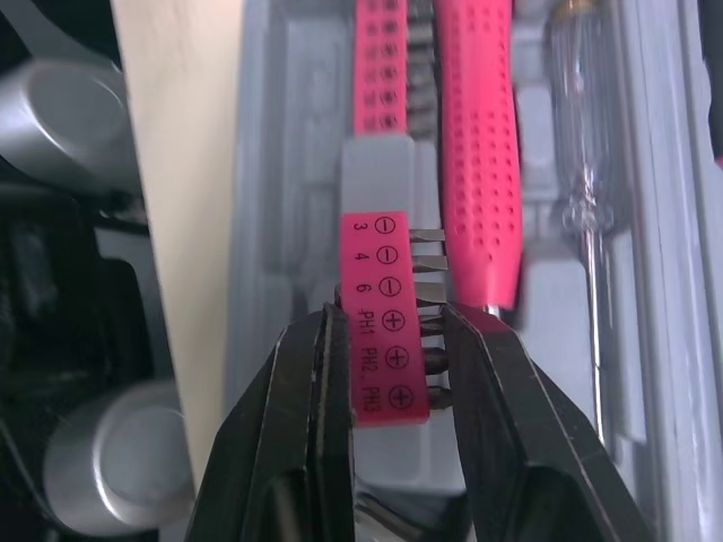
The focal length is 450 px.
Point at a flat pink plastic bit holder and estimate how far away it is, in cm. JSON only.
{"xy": [377, 259], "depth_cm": 10.0}
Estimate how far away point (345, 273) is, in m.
0.10
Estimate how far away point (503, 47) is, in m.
0.13
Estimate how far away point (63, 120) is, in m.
0.31
